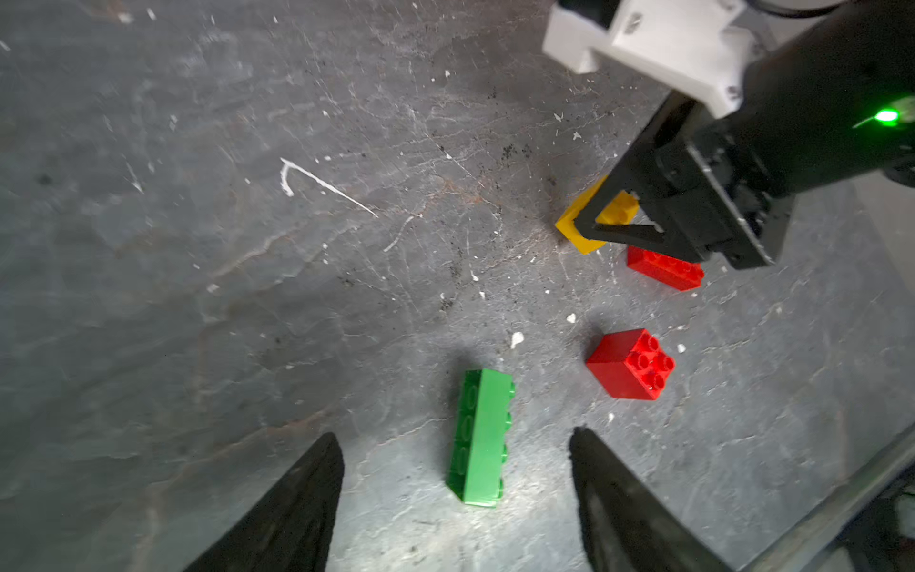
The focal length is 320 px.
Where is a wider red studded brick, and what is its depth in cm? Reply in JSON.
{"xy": [630, 364], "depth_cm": 20.7}
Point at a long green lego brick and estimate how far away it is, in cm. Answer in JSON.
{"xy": [484, 418], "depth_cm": 17.3}
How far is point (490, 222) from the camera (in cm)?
24.7
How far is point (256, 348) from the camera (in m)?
0.176
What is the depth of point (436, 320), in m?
0.213
